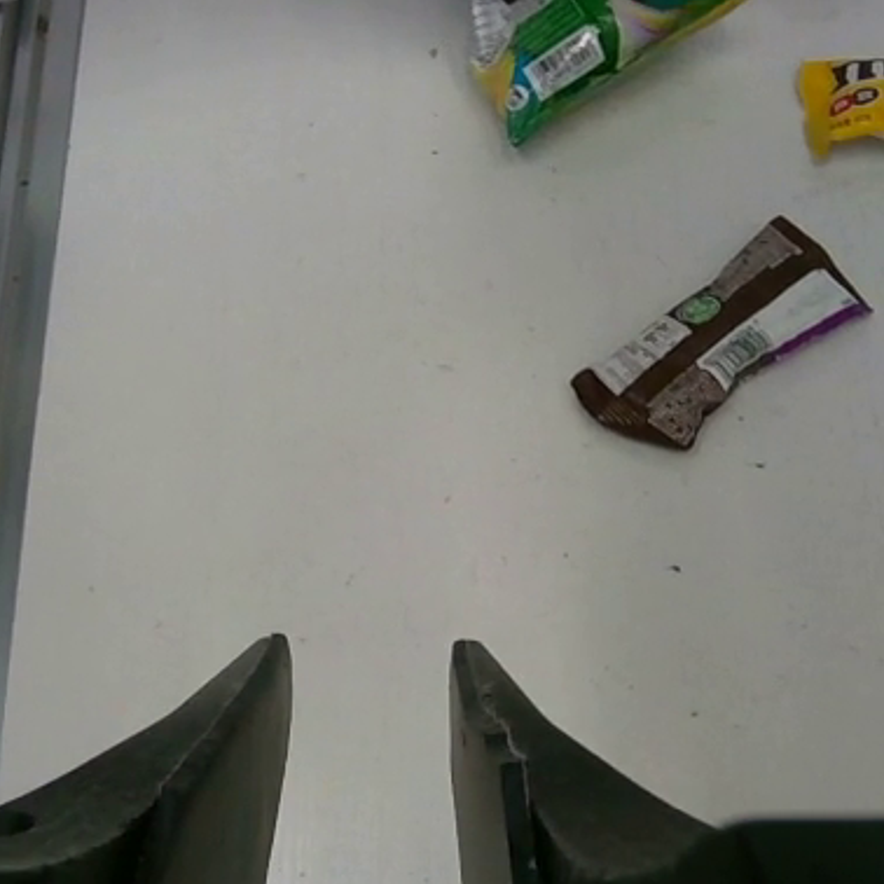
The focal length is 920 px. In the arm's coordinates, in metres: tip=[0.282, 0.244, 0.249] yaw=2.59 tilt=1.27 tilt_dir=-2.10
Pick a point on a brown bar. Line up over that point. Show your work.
Brown bar: at (723, 337)
Going straight down, the gripper lands at: (438, 818)
Error right in the image ≈ 0.126 m
Error up in the image ≈ 0.197 m
Image right, in the arm's axes = (cos(yaw), sin(yaw)) = (cos(2.59), sin(2.59)) = (-0.852, 0.524)
Image up, in the arm's axes = (-sin(yaw), cos(yaw)) = (-0.524, -0.852)
Move = error right · image right + error up · image up = 0.126 · (-0.852, 0.524) + 0.197 · (-0.524, -0.852) = (-0.211, -0.102) m
Target = tip + move = (0.282, 0.244) + (-0.211, -0.102) = (0.071, 0.142) m
Distance to move = √((-0.211)² + (-0.102)²) = 0.234 m
Lined up to begin with (within 0.02 m)? 0.234 ≥ 0.02, so no
